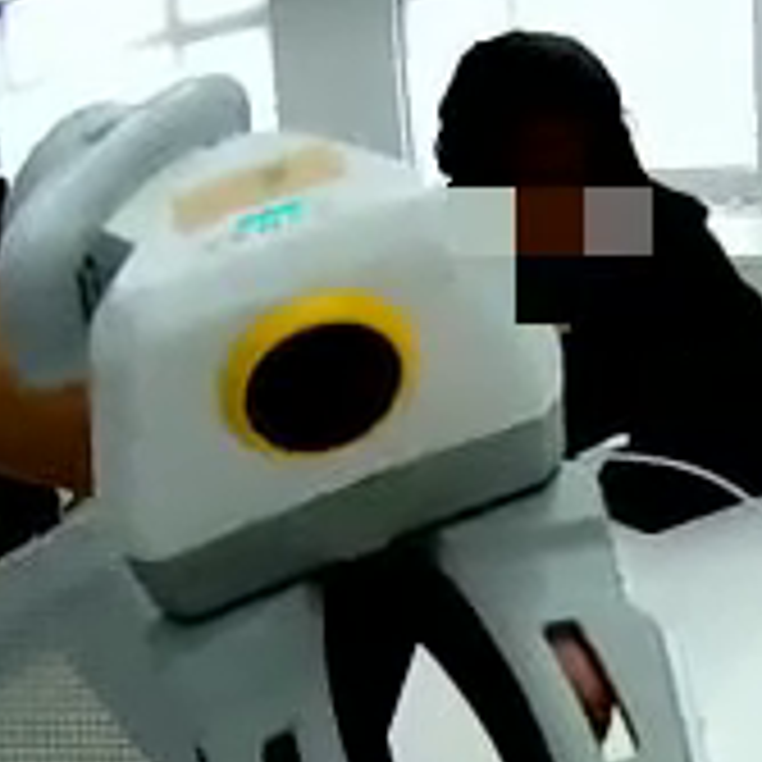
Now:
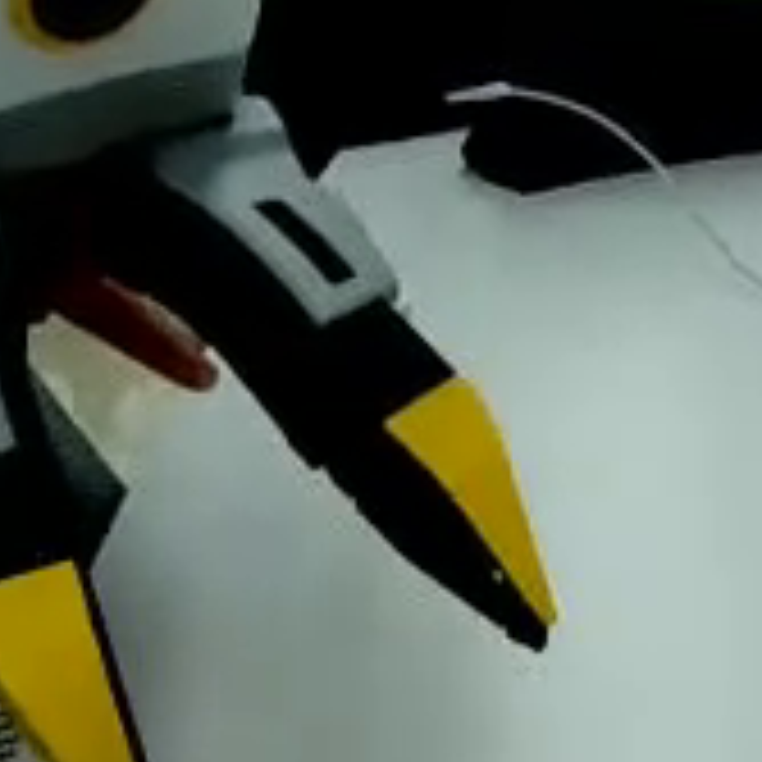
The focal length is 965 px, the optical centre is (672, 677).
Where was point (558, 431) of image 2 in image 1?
out of view
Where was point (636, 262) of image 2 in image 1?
[758, 604]
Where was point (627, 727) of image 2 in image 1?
out of view
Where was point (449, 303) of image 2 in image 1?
hidden
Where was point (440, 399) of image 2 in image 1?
moved
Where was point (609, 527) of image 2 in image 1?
out of view
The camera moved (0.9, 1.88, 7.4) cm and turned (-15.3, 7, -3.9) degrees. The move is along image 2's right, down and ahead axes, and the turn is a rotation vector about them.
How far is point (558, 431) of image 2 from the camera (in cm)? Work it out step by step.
In image 1: out of view, so can't triangulate
Estimated depth ~ 31.3 cm
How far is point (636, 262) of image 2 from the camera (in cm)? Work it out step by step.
In image 1: (758, 604)
Lens distortion: too large to triangulate
Estimated depth ~ 42.4 cm
